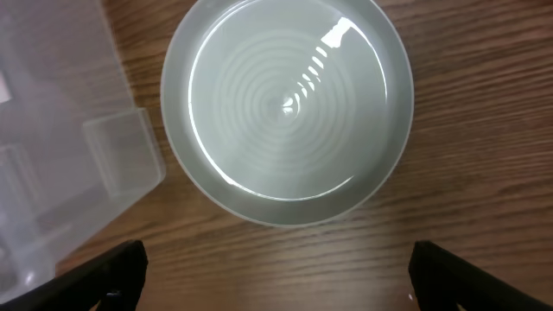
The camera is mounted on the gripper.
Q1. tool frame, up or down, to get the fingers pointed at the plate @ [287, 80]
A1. up

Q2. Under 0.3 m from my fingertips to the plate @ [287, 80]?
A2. yes

